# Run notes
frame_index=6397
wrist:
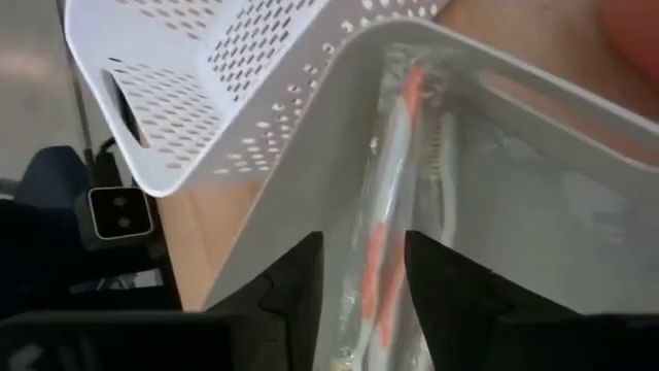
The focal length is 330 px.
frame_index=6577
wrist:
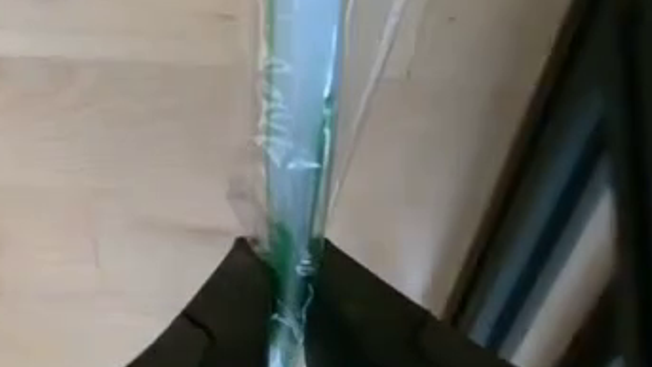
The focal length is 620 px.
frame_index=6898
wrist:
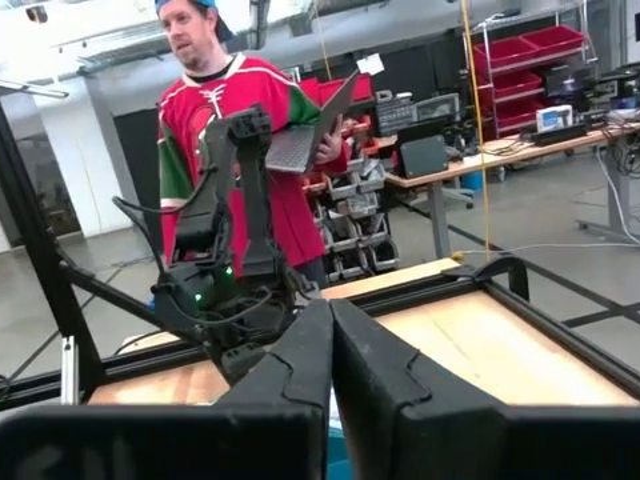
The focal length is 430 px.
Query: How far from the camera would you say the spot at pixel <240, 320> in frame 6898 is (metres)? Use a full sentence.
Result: The spot at pixel <240, 320> in frame 6898 sits 0.608 meters from the camera.
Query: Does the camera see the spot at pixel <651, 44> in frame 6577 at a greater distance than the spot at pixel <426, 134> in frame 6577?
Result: no
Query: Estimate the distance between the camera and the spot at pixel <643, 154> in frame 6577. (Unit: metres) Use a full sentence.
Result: The camera sees the spot at pixel <643, 154> in frame 6577 at a depth of 0.145 meters.
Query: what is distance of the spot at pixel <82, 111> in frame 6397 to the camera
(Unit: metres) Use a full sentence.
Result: Seen from the camera, the spot at pixel <82, 111> in frame 6397 lies at a depth of 1.972 meters.
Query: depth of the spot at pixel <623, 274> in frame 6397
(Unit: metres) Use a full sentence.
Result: The spot at pixel <623, 274> in frame 6397 has a depth from the camera of 0.138 meters.
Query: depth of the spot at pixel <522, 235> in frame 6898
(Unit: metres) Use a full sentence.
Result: The spot at pixel <522, 235> in frame 6898 is at a depth of 3.415 meters.
